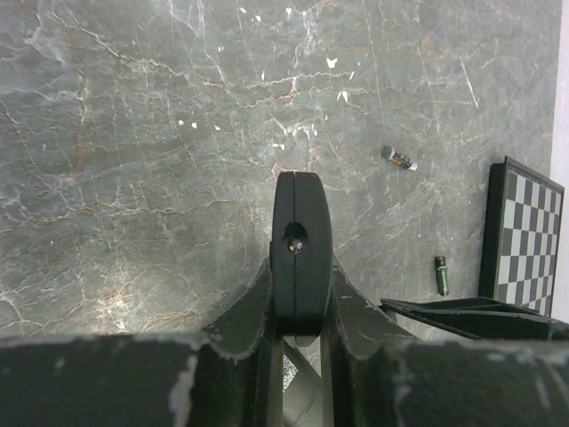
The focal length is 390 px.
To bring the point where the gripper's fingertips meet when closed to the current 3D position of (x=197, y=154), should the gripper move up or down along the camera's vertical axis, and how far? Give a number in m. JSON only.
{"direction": "up", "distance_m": 0.050}

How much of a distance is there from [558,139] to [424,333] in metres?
0.543

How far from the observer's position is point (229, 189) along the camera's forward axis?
0.218 meters

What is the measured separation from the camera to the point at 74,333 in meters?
0.171

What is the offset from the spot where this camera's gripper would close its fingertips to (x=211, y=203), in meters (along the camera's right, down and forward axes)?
(-0.047, -0.025, 0.062)

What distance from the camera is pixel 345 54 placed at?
0.900ft

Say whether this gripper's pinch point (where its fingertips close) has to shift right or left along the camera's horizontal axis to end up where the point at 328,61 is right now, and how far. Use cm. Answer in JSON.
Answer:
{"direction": "right", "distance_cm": 2.3}

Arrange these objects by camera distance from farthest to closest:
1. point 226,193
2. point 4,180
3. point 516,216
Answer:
point 516,216, point 226,193, point 4,180

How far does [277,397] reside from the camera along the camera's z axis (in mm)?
89

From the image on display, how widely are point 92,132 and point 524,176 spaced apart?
523 mm

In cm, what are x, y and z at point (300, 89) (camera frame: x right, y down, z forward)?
(1.0, -8.0, 24.8)

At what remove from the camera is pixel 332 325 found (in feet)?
0.276

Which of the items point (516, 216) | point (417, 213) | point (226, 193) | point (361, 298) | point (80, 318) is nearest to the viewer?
point (361, 298)

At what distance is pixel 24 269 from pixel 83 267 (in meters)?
0.021

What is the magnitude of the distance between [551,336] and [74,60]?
0.800 ft

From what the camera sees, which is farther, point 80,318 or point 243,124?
point 243,124

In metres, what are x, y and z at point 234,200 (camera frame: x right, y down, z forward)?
(-0.028, -0.007, 0.221)

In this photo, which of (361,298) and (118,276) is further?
(118,276)

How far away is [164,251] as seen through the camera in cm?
19.5

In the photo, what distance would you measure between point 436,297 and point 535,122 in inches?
15.23

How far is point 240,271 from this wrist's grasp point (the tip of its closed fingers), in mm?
86

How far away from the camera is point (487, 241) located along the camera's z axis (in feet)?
1.520

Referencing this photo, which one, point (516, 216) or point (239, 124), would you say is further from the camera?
point (516, 216)

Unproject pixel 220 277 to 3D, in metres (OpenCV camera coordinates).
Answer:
(-0.036, 0.036, 0.218)

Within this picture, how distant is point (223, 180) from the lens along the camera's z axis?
215mm

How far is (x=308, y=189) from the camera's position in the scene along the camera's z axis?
3.62 inches

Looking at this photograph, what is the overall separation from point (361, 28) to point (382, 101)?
2.27 inches
